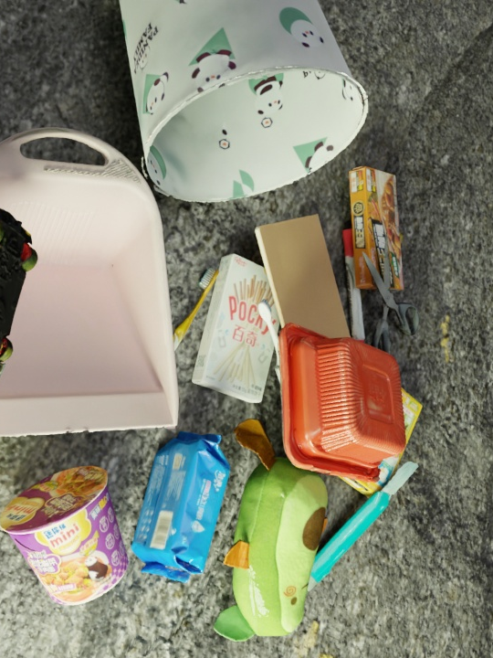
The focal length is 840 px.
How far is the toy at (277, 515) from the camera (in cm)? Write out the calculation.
Edges: (257, 420), (233, 641)
Physical size parallel to the image plane ≈ 24.6 cm
Size in pixels = √((257 − 233)² + (641 − 420)²) = 222 px
Depth = focal length × physical size ÷ size in pixels = 840 × 24.6 ÷ 222 = 93.1 cm
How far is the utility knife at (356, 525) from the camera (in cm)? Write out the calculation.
Edges: (416, 463), (308, 585)
Physical size parallel to the image plane ≈ 19.8 cm
Size in pixels = √((416 − 308)² + (585 − 463)²) = 163 px
Depth = focal length × physical size ÷ size in pixels = 840 × 19.8 ÷ 163 = 102.0 cm
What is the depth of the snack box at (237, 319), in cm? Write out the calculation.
Edges: (254, 262), (224, 394)
Physical size parallel to the image plane ≈ 15.7 cm
Size in pixels = √((254 − 224)² + (394 − 262)²) = 135 px
Depth = focal length × physical size ÷ size in pixels = 840 × 15.7 ÷ 135 = 97.7 cm
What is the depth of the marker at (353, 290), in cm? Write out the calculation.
Edges: (348, 228), (358, 340)
Physical size parallel to the image plane ≈ 14.3 cm
Size in pixels = √((358 − 348)² + (340 − 228)²) = 112 px
Depth = focal length × physical size ÷ size in pixels = 840 × 14.3 ÷ 112 = 107.2 cm
